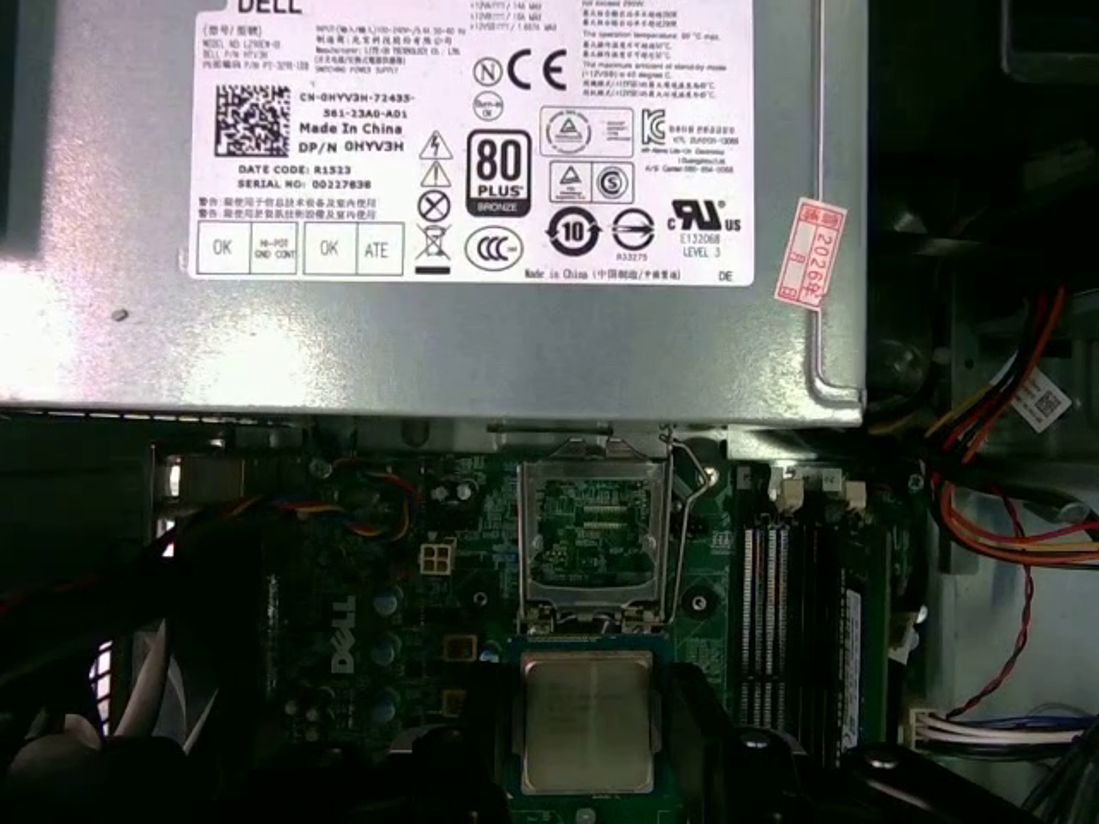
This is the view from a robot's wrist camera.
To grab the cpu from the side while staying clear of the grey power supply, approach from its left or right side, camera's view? Right.
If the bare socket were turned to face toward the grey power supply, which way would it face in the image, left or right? Left.
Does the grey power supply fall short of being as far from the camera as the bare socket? Yes.
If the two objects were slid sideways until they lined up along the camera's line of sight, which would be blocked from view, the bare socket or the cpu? The bare socket.
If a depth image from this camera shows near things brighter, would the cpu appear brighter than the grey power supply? No.
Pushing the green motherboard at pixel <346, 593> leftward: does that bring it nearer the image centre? No.
